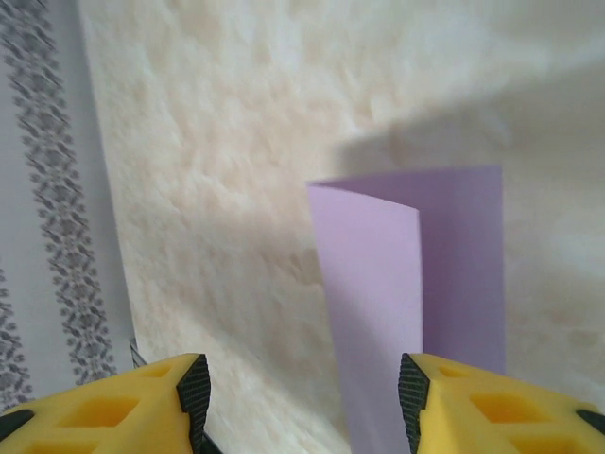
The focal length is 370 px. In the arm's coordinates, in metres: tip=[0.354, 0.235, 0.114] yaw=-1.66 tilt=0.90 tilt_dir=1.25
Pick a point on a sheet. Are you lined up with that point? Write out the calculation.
Sheet: pixel (454, 265)
Going straight down, the gripper lands at: (494, 272)
Error right in the image ~ -0.019 m
Error up in the image ~ -0.003 m
Image right, in the arm's axes = (cos(yaw), sin(yaw)) = (cos(-1.66), sin(-1.66)) = (-0.089, -0.996)
Image up, in the arm's axes = (-sin(yaw), cos(yaw)) = (0.996, -0.089)
Move = error right * image right + error up * image up = -0.019 * (-0.089, -0.996) + (-0.003) * (0.996, -0.089) = (-0.001, 0.019) m
Goal = tip + move = (0.354, 0.235) + (-0.001, 0.019) = (0.353, 0.254) m
Distance to move = sqrt((-0.001)**2 + 0.019**2) = 0.019 m
Lined up (within 0.02 m)? 0.019 < 0.02, so yes
